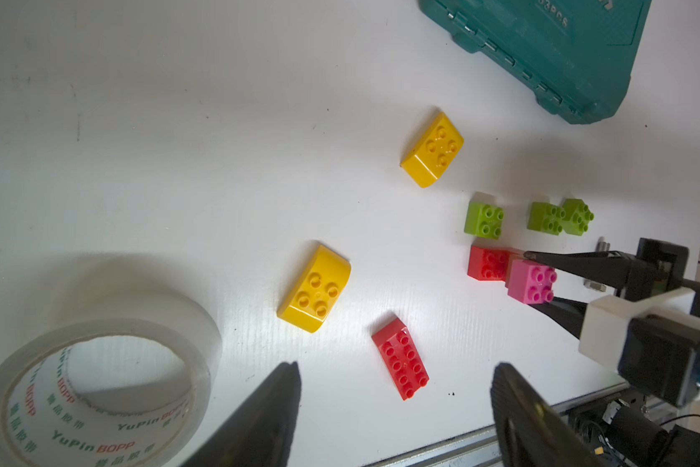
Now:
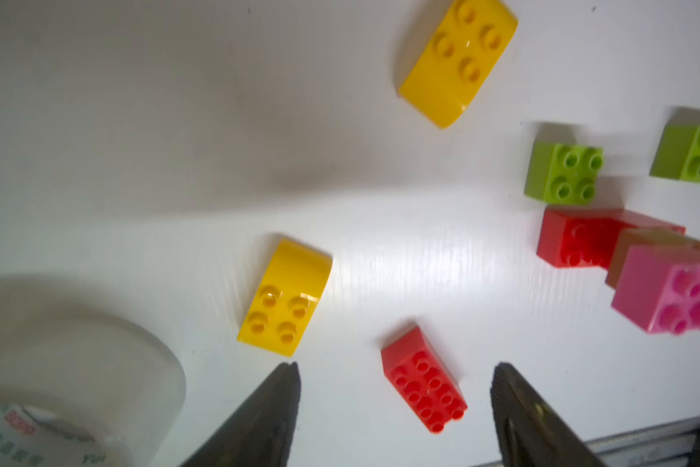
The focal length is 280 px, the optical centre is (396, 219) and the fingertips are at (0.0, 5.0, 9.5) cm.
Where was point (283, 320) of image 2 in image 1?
[319, 300]
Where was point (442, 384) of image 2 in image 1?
[415, 356]
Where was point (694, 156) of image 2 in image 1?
[545, 218]
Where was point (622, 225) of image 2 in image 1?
[511, 253]
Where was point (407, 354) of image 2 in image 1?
[393, 333]
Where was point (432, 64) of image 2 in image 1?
[424, 154]
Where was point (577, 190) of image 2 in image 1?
[492, 229]
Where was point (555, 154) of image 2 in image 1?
[481, 209]
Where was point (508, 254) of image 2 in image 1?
[452, 272]
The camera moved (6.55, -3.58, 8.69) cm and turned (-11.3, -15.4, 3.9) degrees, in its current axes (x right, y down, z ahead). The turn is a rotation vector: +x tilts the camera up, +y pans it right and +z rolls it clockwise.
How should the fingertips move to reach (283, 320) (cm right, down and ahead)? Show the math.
In image 1: (319, 300)
Lens distortion: small
Without the rotation = (319, 300) rotated by (11.3, 15.4, -3.9) degrees = (401, 243)
Parallax in x = 401 - 283 = 118 px
Pixels from centre = 401 - 396 = 5 px
Depth = (focal length * move right - pixels from centre * move ahead) / parallax = (280 * 6.55 - 5 * 8.69) / 118 = (1834 - 43.45) / 118 = 1790.55 / 118 = 15.2 cm
Right of the camera: about -6.2 cm
Down from the camera: about 5.2 cm
From the fingertips = (right, down, depth) - fingertips = (-6.2, 5.2, 15.2) - (0.0, 5.0, 9.5) = (-6.2, 0.2, 5.7) cm
Between the fingers? no
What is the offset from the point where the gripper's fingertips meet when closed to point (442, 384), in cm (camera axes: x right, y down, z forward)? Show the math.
In image 1: (415, 356)
Lens distortion: small
Without the rotation = (415, 356) rotated by (11.3, 15.4, -3.9) degrees = (497, 294)
Parallax in y = 294 - 384 = -90 px
Pixels from centre = 294 - 219 = 75 px
Depth = (focal length * move down - pixels from centre * move ahead) / parallax = (280 * (-3.58) - 75 * 8.69) / (-90) = (-1002.4 - 651.75) / (-90) = -1654.15 / (-90) = 18.4 cm
Right of the camera: about 3.0 cm
Down from the camera: about 10.2 cm
From the fingertips = (right, down, depth) - fingertips = (3.0, 10.2, 18.4) - (0.0, 5.0, 9.5) = (3.0, 5.2, 8.9) cm
Between the fingers? no
